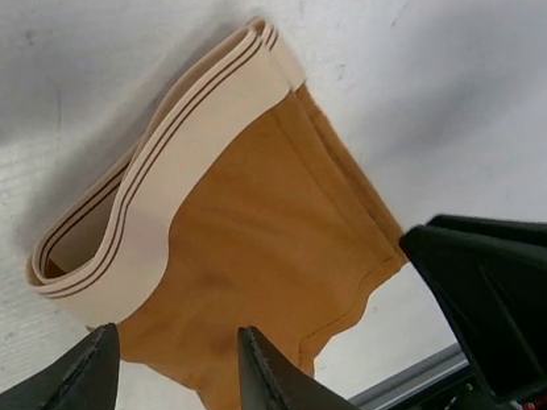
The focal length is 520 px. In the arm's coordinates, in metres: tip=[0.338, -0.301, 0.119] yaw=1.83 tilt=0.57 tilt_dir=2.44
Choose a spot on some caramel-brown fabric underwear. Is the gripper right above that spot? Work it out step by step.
Caramel-brown fabric underwear: pixel (236, 216)
Spot straight below the gripper: (110, 242)
Offset right in the picture ≈ 0.076 m
Offset up in the picture ≈ -0.021 m, after correcting for the viewing angle (in raw pixels, the point is above the landing spot)
Picture right, in the arm's axes = (cos(yaw), sin(yaw)) = (cos(1.83), sin(1.83)) = (-0.256, 0.967)
Picture up, in the arm's axes = (-sin(yaw), cos(yaw)) = (-0.967, -0.256)
Move = offset right * picture right + offset up * picture up = 0.076 * (-0.256, 0.967) + (-0.021) * (-0.967, -0.256) = (0.001, 0.079) m
Target = tip + move = (0.338, -0.301) + (0.001, 0.079) = (0.339, -0.222) m
Length of the move = sqrt(0.001^2 + 0.079^2) = 0.079 m
Lined up (within 0.02 m)? 0.079 >= 0.02, so no
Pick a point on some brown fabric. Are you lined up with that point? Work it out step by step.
Brown fabric: pixel (284, 236)
Spot straight below the gripper: (110, 242)
Offset right in the picture ≈ 0.106 m
Offset up in the picture ≈ -0.040 m
Picture right, in the arm's axes = (cos(yaw), sin(yaw)) = (cos(1.83), sin(1.83)) = (-0.256, 0.967)
Picture up, in the arm's axes = (-sin(yaw), cos(yaw)) = (-0.967, -0.256)
Move = offset right * picture right + offset up * picture up = 0.106 * (-0.256, 0.967) + (-0.040) * (-0.967, -0.256) = (0.012, 0.113) m
Target = tip + move = (0.338, -0.301) + (0.012, 0.113) = (0.350, -0.188) m
Length of the move = sqrt(0.012^2 + 0.113^2) = 0.114 m
Lined up (within 0.02 m)? 0.114 >= 0.02, so no
